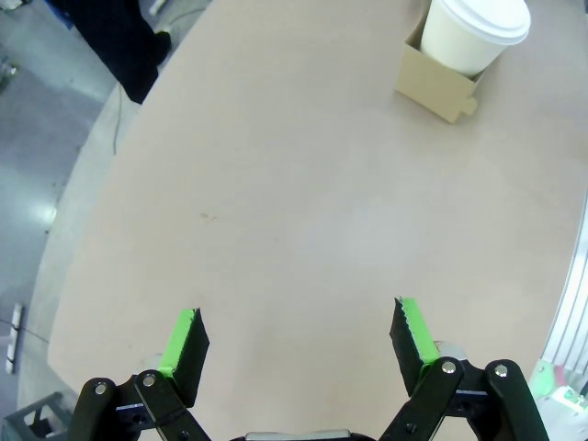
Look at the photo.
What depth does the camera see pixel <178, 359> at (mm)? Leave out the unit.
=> 109
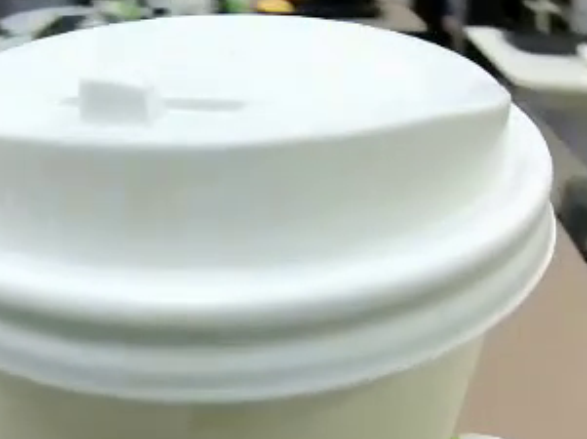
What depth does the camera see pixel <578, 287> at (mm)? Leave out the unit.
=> 731
